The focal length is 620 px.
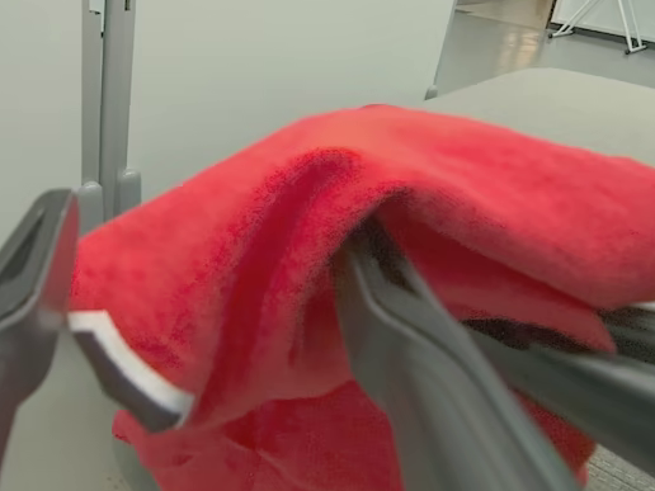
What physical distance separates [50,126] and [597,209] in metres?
0.698

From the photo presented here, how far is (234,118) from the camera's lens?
98.8 cm

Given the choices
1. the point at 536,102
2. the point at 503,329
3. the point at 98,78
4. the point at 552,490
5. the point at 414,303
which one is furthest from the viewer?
the point at 536,102

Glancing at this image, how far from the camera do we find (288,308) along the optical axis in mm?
103

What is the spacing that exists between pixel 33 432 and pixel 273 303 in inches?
28.29

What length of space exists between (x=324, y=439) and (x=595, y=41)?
4077mm

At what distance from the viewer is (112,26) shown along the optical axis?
0.716 metres

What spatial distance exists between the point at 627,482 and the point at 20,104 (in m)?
0.640

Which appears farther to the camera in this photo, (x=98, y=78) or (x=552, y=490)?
(x=98, y=78)

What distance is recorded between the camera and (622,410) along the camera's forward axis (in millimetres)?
137

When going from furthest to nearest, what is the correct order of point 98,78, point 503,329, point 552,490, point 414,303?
point 98,78 > point 503,329 > point 414,303 > point 552,490

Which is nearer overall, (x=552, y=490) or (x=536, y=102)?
(x=552, y=490)

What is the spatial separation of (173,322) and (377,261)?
0.109 feet

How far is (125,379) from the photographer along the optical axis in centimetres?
9.9

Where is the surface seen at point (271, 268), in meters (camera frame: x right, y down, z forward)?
(-0.009, 0.004, 0.103)

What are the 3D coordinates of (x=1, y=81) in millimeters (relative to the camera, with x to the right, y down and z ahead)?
(-355, -180, 617)

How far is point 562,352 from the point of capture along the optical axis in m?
0.137

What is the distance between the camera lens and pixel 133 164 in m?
0.844

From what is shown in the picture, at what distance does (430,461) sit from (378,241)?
36 mm

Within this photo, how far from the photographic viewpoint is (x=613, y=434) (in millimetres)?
140

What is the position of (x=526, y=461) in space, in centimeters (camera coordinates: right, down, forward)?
(1.9, 2.1, 7.1)

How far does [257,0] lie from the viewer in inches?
36.05
